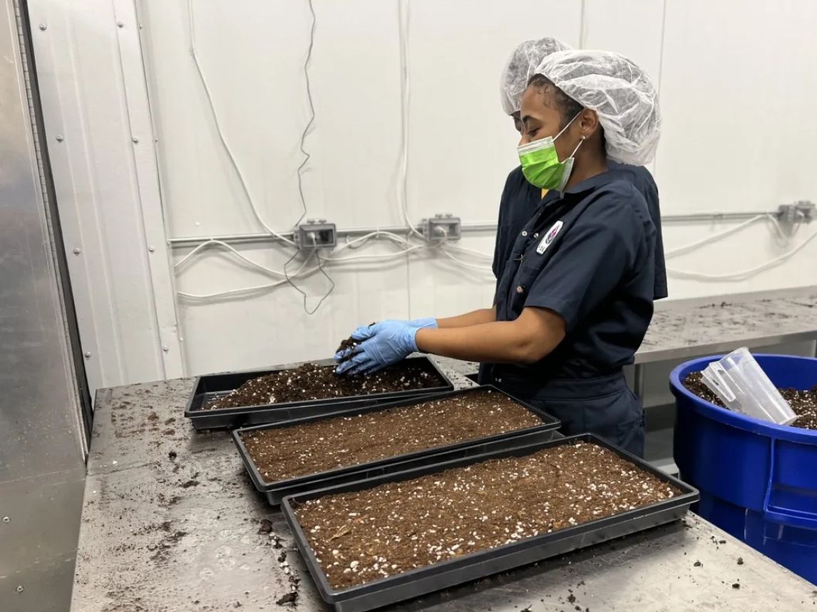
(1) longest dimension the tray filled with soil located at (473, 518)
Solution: roughly 0.50 metres
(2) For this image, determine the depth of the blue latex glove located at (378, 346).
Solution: roughly 1.44 metres
